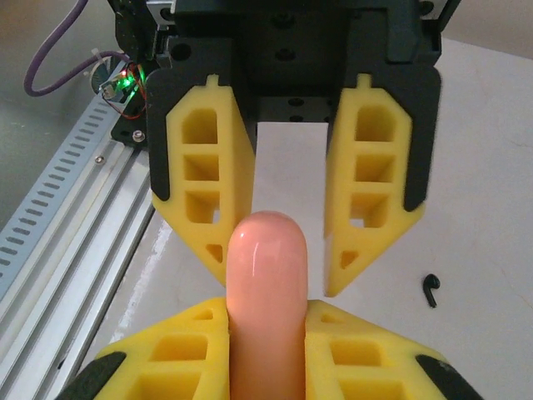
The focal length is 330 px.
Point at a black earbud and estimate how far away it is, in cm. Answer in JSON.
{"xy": [429, 289], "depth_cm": 32.4}
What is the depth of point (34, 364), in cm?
27.6
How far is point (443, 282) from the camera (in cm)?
33.3
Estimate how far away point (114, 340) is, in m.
0.290
